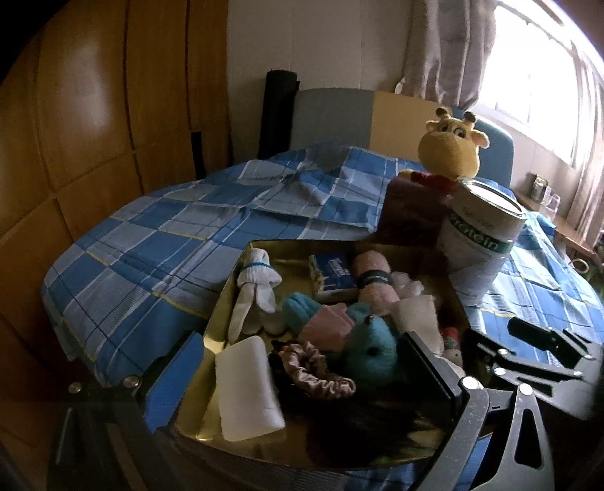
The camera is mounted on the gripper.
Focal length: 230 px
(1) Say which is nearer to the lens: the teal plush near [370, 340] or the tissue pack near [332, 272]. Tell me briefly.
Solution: the teal plush
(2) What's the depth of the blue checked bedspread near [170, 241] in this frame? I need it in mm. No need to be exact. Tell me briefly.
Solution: Close to 428 mm.
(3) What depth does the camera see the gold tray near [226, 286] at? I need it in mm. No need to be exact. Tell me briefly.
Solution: 260 mm.
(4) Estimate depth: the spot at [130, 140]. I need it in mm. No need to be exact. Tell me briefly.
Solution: Its depth is about 634 mm.
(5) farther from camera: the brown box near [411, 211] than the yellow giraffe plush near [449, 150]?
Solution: yep
